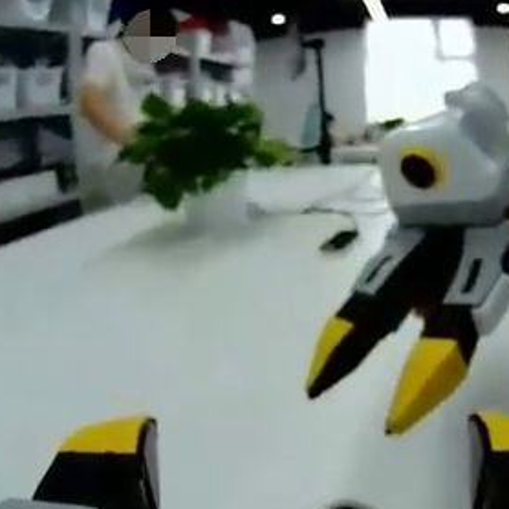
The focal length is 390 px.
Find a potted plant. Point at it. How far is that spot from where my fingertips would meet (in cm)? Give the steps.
Where the fingertips would meet: pixel (318, 420), depth ~ 11.6 cm
Potted plant: pixel (196, 147), depth ~ 71.9 cm
Ahead = object depth - fingertip depth = 71.9 - 11.6 = 60.3 cm
Right of the fingertips ~ -21.7 cm
Down from the fingertips ~ -23.5 cm
Distance = sqrt(ahead**2 + right**2 + down**2) = sqrt(60.3**2 + (-21.7)**2 + (-23.5)**2) = 68.3 cm
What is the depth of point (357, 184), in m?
1.330
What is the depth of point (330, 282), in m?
0.530
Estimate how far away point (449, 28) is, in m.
4.512
